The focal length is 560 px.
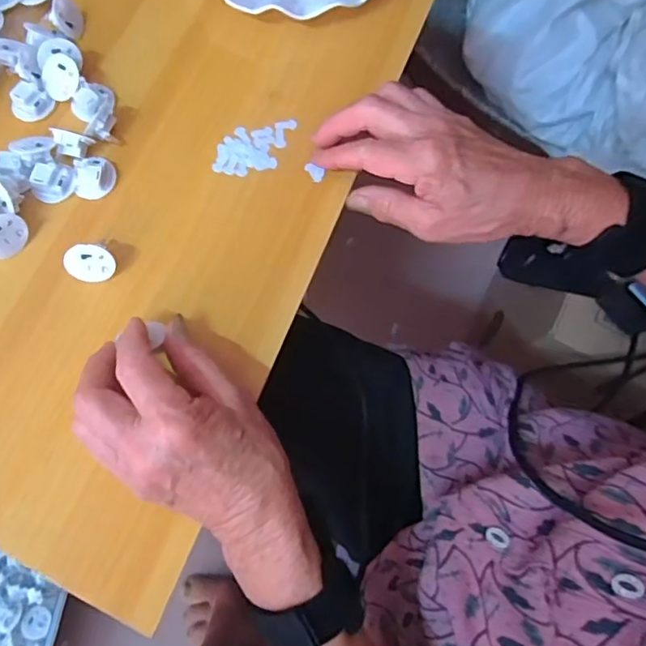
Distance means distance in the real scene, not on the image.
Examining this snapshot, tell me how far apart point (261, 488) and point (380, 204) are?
0.203m

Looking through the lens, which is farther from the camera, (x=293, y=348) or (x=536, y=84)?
(x=536, y=84)

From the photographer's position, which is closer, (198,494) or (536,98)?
(198,494)

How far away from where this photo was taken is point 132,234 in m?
0.371

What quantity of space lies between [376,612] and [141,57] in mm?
457

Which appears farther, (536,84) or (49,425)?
(536,84)

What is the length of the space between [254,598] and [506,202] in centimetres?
26.8

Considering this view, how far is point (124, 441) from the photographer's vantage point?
28.3cm

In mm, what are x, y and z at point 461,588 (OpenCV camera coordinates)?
(73, 152, 368)

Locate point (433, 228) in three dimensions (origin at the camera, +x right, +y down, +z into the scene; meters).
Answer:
(0.064, -0.062, 0.376)

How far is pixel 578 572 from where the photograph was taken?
12.73 inches

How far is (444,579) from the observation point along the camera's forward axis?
37.0cm

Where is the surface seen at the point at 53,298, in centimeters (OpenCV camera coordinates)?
(-18.3, -1.6, 34.9)

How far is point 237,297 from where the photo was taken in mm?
379

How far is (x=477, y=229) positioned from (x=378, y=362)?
0.471 ft

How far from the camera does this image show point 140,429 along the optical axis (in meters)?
0.280

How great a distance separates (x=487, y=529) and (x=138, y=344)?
23.9 centimetres

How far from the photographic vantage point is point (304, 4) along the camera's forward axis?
0.445 metres

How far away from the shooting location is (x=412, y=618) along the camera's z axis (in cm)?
40.6

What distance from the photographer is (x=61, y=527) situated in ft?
1.017

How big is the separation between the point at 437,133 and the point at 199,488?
24.9 centimetres

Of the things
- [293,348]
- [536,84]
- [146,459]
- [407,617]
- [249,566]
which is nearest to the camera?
[146,459]

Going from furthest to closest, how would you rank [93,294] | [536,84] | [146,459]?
[536,84], [93,294], [146,459]
